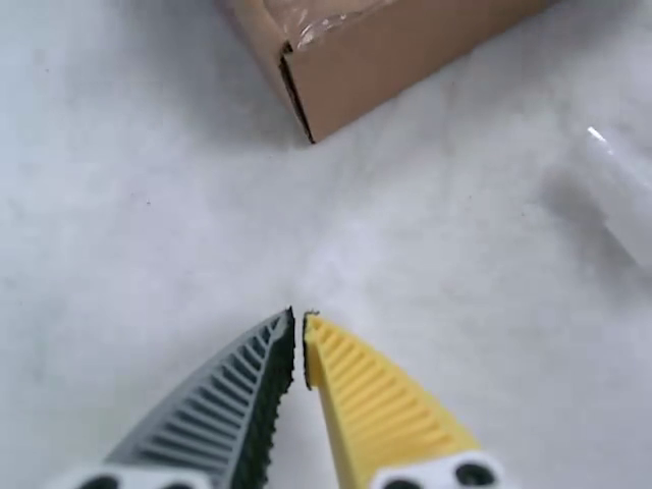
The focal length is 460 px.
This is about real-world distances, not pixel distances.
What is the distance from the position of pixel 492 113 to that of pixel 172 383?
5.64 inches

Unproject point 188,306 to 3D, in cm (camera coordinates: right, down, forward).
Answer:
(-4.8, 2.1, 16.1)

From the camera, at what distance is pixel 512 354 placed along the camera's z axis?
0.14 metres

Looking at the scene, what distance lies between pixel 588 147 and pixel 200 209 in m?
0.14

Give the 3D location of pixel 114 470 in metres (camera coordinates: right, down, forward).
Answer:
(-0.034, 0.036, 0.074)

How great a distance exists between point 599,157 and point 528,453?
0.313 feet

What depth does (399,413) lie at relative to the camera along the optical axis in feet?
0.31

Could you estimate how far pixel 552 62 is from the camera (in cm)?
16.2

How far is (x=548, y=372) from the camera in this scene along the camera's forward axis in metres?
0.14

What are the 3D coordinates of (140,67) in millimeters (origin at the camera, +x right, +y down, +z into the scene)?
(-77, -73, 189)

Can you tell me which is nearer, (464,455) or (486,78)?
(464,455)

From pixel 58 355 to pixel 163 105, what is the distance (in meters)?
0.10

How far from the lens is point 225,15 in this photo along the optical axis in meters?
0.19

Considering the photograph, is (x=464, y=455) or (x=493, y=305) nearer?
(x=464, y=455)

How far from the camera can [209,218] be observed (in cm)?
16.8

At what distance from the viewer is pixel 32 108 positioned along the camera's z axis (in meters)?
0.19

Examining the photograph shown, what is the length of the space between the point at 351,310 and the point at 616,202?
0.09 meters

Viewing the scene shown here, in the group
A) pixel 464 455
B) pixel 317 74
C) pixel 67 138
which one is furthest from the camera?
pixel 67 138

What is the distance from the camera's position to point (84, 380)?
16.0cm

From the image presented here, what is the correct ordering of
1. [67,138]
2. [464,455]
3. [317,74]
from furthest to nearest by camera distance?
[67,138]
[317,74]
[464,455]

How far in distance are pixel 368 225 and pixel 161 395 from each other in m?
0.09

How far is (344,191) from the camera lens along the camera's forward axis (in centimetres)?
16.2

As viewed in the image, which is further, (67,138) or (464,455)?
(67,138)
